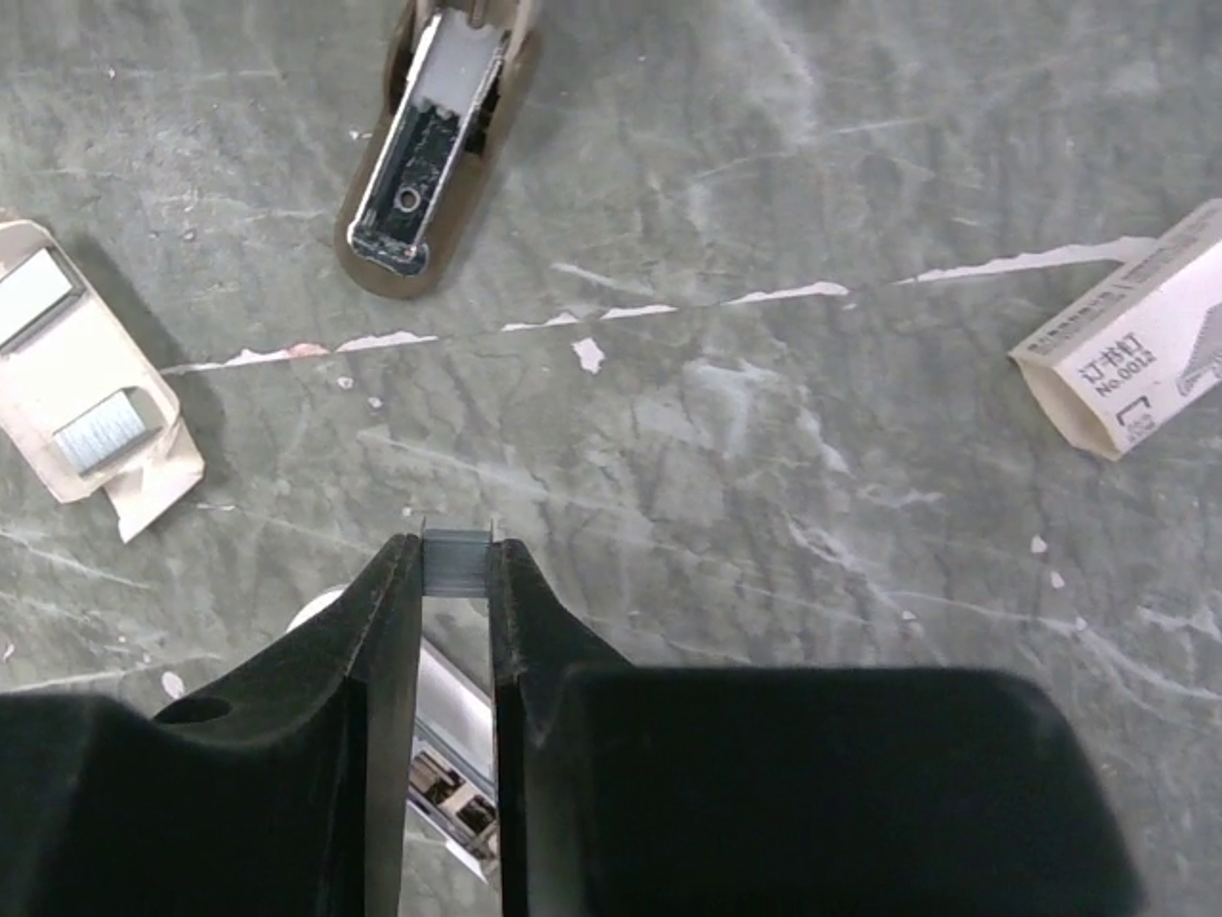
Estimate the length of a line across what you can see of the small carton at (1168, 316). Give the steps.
True span: about 3.2 cm
Edge pixels: (1128, 263), (1218, 381)
Span in pixels = sqrt((1218 - 1128)^2 + (381 - 263)^2) = 148 px
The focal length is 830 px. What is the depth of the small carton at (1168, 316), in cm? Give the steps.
Distance from the camera = focal length * true span / span in pixels = 830 * 3.2 / 148 = 17.9 cm
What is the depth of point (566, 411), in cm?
20.6
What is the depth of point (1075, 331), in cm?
18.3
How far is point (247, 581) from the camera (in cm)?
21.9
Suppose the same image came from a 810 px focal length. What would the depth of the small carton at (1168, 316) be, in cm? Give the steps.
Distance from the camera = focal length * true span / span in pixels = 810 * 3.2 / 148 = 17.5 cm
